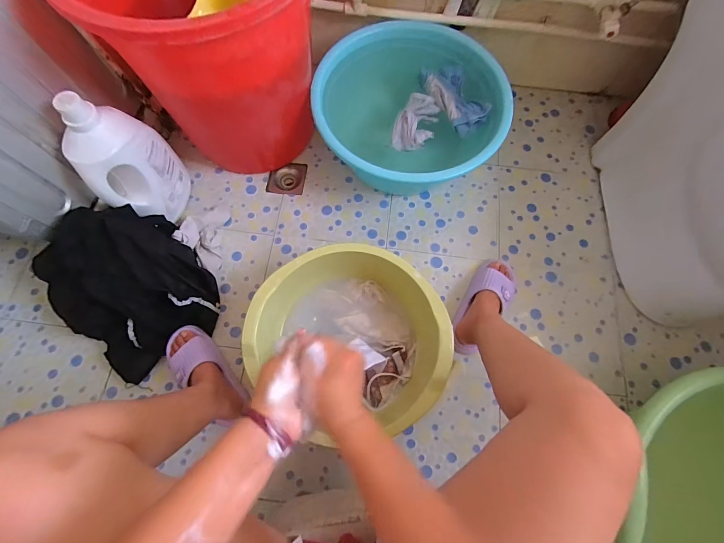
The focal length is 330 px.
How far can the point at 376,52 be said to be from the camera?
2.649ft

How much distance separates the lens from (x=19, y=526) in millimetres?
298

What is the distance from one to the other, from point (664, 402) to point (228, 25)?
3.087 feet

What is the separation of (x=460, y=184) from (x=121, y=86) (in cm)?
87.0

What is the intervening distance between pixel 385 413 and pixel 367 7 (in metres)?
0.97

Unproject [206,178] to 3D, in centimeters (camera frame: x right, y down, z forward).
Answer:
(-43.3, -26.0, 92.6)

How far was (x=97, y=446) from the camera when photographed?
1.230ft

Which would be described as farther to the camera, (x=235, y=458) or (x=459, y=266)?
(x=459, y=266)

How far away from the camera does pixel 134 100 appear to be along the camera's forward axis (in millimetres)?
823

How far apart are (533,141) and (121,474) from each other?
3.733 feet

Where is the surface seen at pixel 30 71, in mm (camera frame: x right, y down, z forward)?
(-607, -366, 607)

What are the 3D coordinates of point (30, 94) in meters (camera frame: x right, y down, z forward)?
(-0.613, -0.329, 0.614)

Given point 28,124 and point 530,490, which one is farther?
point 28,124

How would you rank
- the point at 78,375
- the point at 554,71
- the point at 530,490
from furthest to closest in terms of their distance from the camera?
the point at 554,71
the point at 78,375
the point at 530,490

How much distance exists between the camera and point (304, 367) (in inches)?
13.95

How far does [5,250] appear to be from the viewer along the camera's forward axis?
0.85 meters

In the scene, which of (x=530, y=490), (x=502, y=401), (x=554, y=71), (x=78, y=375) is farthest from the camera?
(x=554, y=71)

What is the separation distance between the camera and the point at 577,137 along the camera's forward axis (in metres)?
0.93

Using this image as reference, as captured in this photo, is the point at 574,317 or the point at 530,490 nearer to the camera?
the point at 530,490

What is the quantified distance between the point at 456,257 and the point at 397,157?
33.4cm

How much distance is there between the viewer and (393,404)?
0.70m

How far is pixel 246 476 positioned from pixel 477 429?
590mm

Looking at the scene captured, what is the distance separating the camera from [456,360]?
79.0 centimetres
